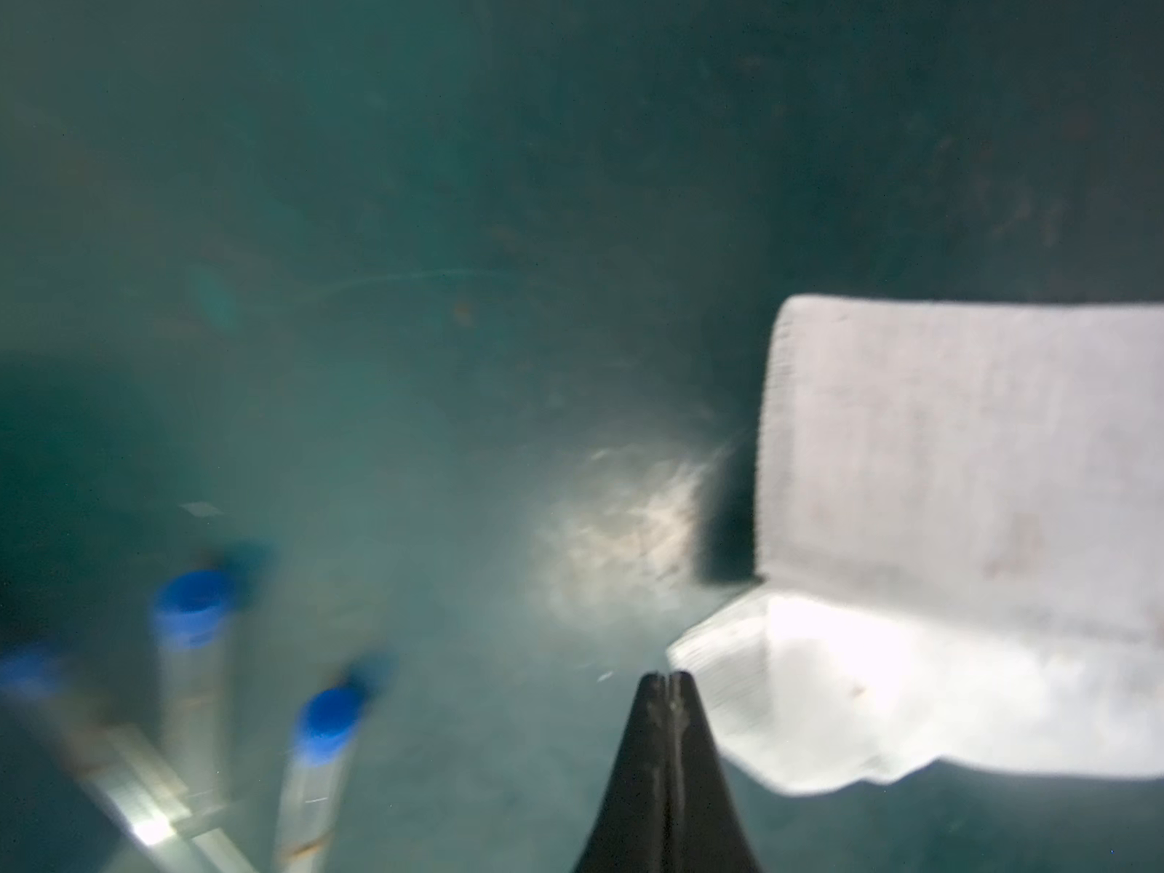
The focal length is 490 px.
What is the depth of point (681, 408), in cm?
9.8
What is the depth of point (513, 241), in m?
0.094
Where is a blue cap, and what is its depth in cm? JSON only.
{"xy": [194, 598], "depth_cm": 15.2}
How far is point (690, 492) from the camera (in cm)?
10.4
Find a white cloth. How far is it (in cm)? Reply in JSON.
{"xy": [1047, 498], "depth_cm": 7.8}
